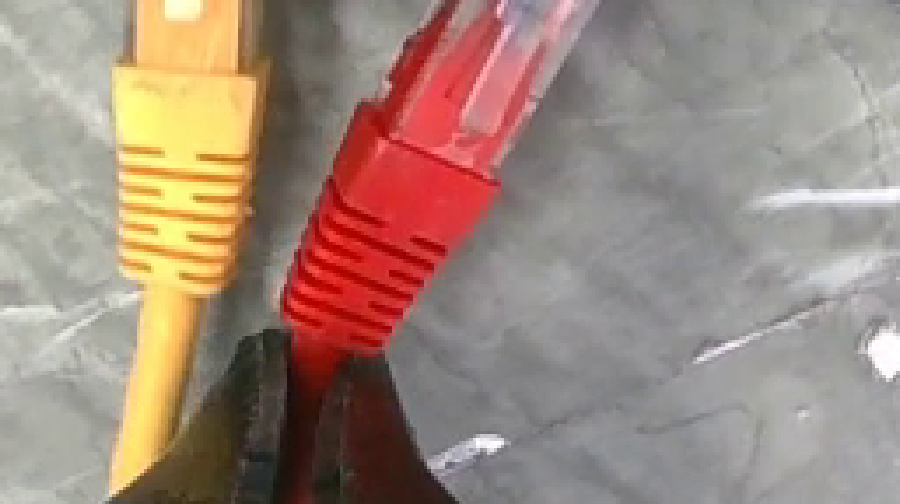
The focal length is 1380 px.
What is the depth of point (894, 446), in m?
0.150
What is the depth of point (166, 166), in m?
0.130
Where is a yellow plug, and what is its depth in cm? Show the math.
Location: (197, 78)
Edge pixels: (120, 220), (246, 220)
Apparent size = 246 - 120 = 126 px
Actual size ≈ 1.2 cm
Depth = focal length · actual size / apparent size = 1380 · 1.2 / 126 = 13.1 cm
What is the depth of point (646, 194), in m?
0.142
